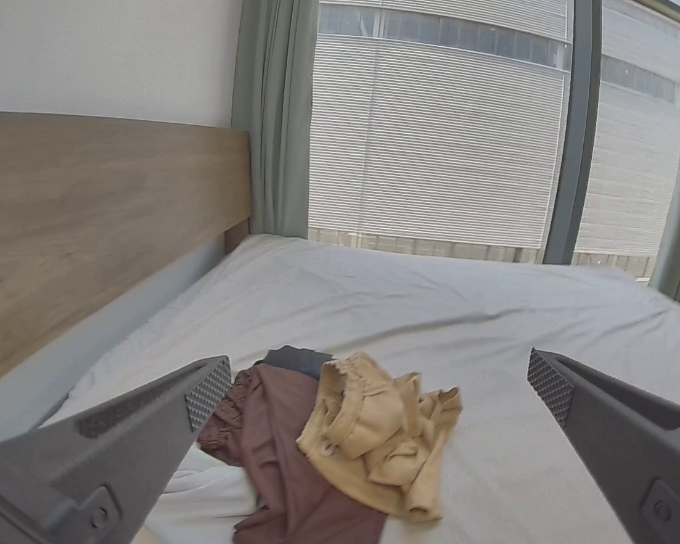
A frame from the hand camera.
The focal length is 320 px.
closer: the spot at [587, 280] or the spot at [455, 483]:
the spot at [455, 483]
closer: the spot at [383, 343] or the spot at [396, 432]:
the spot at [396, 432]
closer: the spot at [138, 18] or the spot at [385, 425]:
the spot at [385, 425]
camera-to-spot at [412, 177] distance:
148.0 centimetres
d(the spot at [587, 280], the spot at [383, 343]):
111.5 centimetres
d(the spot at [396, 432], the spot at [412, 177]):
126.1 centimetres
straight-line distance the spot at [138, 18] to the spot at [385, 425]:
102.0 centimetres
